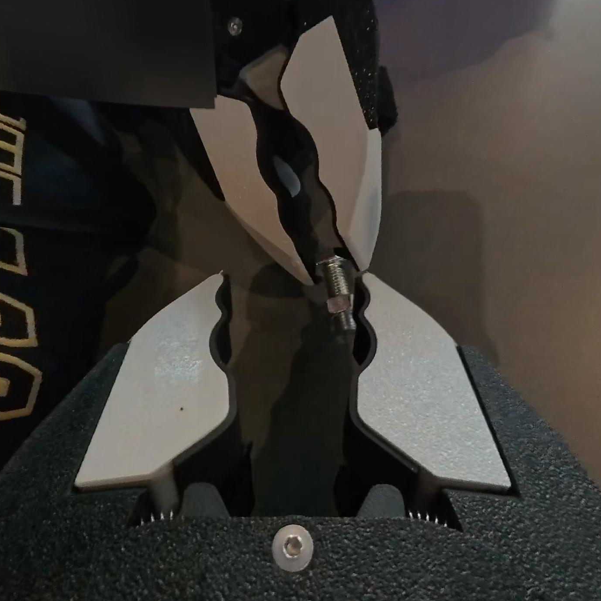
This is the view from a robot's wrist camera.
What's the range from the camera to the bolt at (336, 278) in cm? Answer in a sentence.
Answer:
The depth is 15.0 centimetres.
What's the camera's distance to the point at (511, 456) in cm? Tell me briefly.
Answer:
Around 6.4 centimetres.
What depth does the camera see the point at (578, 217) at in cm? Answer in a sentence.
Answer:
The camera is 15.7 centimetres from the point at (578, 217).
